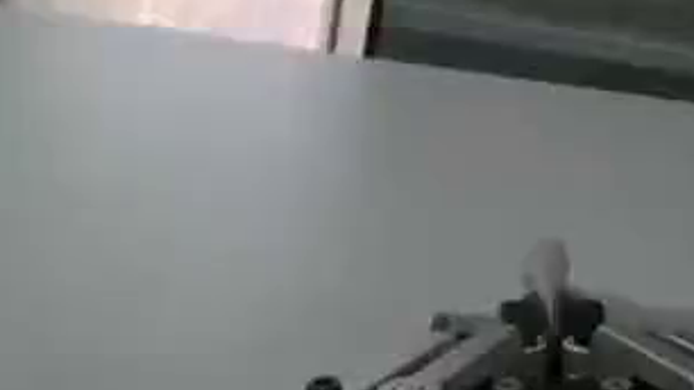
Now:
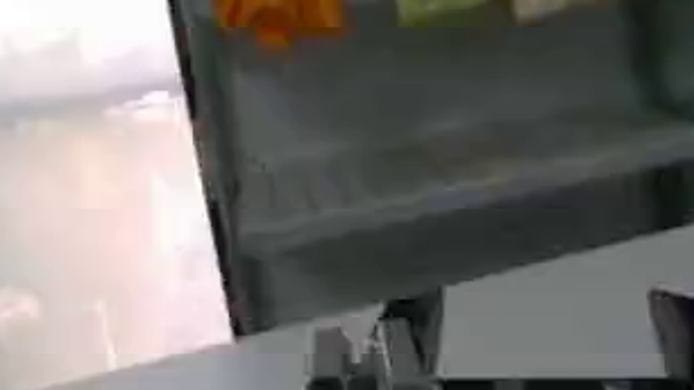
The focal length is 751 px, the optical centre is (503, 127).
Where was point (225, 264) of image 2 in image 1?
[370, 22]
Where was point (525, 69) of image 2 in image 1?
out of view
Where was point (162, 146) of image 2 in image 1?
out of view
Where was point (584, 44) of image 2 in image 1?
out of view
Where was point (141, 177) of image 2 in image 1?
out of view
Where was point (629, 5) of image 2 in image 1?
out of view
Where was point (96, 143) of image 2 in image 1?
out of view
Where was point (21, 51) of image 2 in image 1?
out of view
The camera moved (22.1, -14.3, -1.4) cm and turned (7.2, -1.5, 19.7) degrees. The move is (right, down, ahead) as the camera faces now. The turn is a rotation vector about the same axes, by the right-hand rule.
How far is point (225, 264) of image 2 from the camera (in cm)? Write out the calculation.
In image 1: (370, 22)
Lens distortion: small
Without the rotation = (370, 22) rotated by (-7.2, 1.5, -19.7) degrees = (379, 162)
Parallax in x = 379 - 225 = 154 px
Pixels from centre = 379 - 503 = -124 px
Depth = (focal length * move right - pixels from centre * move ahead) / parallax = (751 * 22.1 - (-124) * (-1.4)) / 154 = (16597.1 - 173.6) / 154 = 16423.5 / 154 = 106.6 cm
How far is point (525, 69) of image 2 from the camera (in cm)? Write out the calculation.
In image 1: out of view, so can't triangulate
Depth: about 166.5 cm
